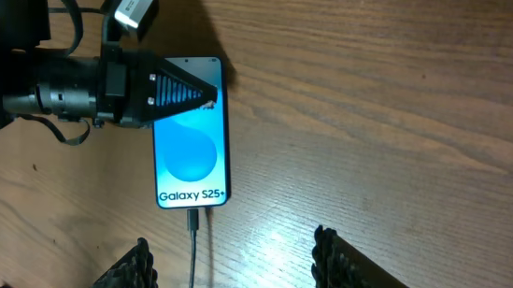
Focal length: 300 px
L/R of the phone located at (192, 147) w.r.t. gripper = Left
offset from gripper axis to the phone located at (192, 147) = Left 0.03 m and down 0.05 m
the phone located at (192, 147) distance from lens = 0.31 m
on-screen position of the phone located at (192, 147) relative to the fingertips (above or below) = Above
